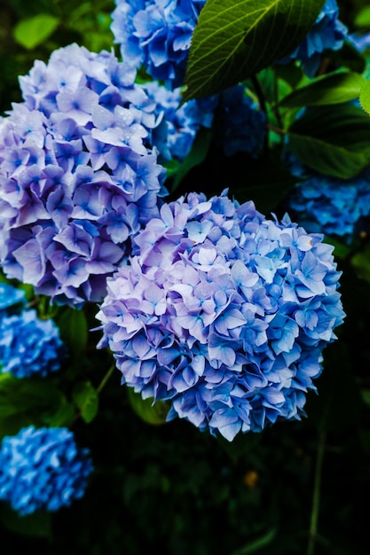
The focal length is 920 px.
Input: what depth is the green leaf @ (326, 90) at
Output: 32.4 inches
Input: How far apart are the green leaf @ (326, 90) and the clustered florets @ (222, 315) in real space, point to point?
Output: 11.4 inches
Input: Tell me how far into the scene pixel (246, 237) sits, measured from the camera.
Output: 26.3 inches
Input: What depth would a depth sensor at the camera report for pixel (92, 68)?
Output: 28.9 inches
